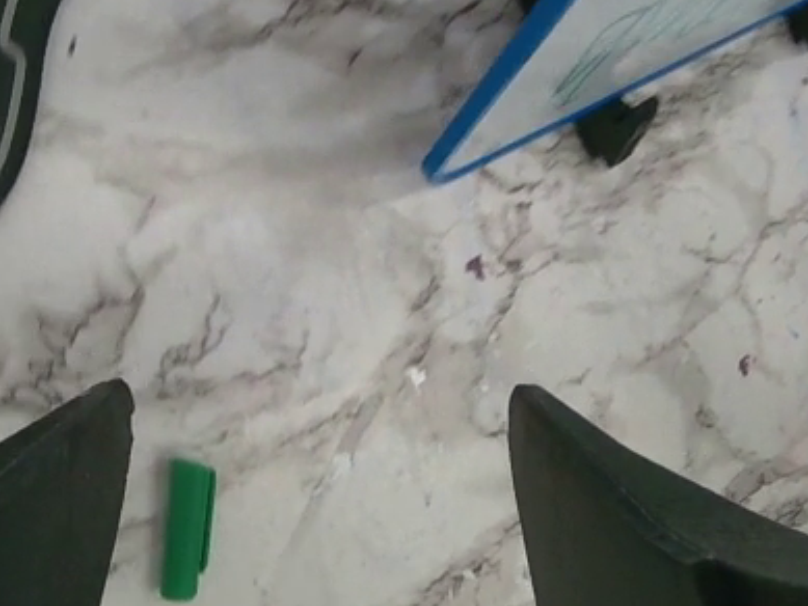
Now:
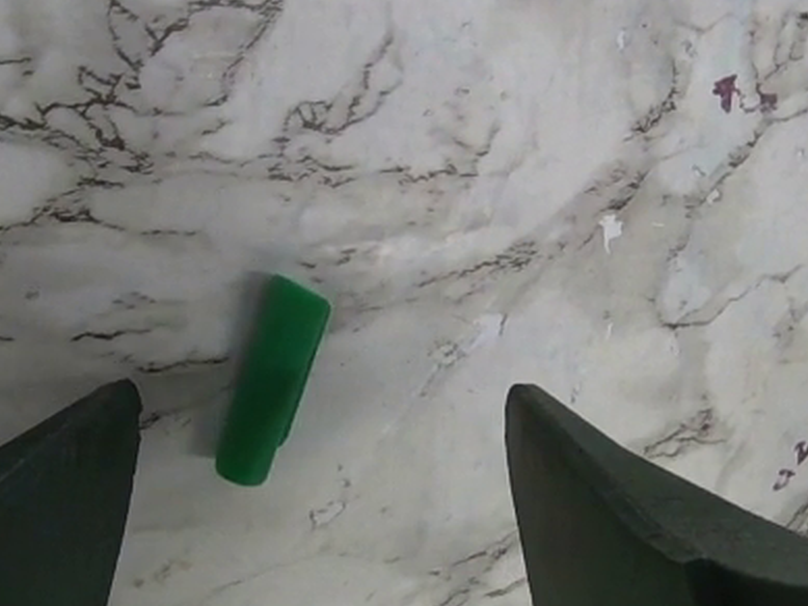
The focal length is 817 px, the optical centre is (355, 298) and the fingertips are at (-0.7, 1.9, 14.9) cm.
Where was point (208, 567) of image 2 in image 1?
out of view
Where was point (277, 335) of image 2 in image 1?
[183, 493]
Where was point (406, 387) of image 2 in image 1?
[290, 516]
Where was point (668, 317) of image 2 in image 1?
[488, 428]
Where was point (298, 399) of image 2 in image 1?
[208, 534]
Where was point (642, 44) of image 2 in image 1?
[399, 255]
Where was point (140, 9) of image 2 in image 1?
[58, 321]
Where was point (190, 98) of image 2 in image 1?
[97, 363]
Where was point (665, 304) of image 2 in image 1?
[482, 419]
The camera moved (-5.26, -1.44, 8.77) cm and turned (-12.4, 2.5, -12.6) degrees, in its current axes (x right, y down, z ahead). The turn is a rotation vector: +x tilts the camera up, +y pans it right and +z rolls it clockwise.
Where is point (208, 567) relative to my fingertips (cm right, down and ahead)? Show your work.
In image 1: out of view, so can't triangulate
Depth by eye ≈ 17.3 cm
Right of the camera = (x − centre x) × depth / focal length = (208 − 355) × 17.3 / 817 = -3.1 cm
Down from the camera = (y − centre y) × depth / focal length = (567 − 298) × 17.3 / 817 = 5.7 cm
From the fingertips = (right, down, depth) − fingertips = (-3.1, 5.7, 17.3) − (-0.7, 1.9, 14.9) = (-2.4, 3.8, 2.4) cm
Between the fingers? no
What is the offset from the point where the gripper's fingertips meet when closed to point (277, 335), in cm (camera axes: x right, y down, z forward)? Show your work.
In image 1: (183, 493)
Lens distortion: small
Without the rotation = (183, 493) rotated by (12.4, -2.5, 12.6) degrees = (131, 270)
Parallax in x = 131 − 277 = -146 px
Pixels from centre = 131 − 355 = -224 px
Depth = (focal length × move right − pixels from centre × move ahead) / parallax = (817 × (-5.26) − (-224) × 8.77) / (-146) = (-4297.42 − (-1964.48)) / (-146) = -2332.94 / (-146) = 16.0 cm
Right of the camera = (x − centre x) × depth / focal length = (277 − 355) × 16.0 / 817 = -1.5 cm
Down from the camera = (y − centre y) × depth / focal length = (335 − 298) × 16.0 / 817 = 0.7 cm
From the fingertips = (right, down, depth) − fingertips = (-1.5, 0.7, 16.0) − (-0.7, 1.9, 14.9) = (-0.8, -1.2, 1.1) cm
Between the fingers? no
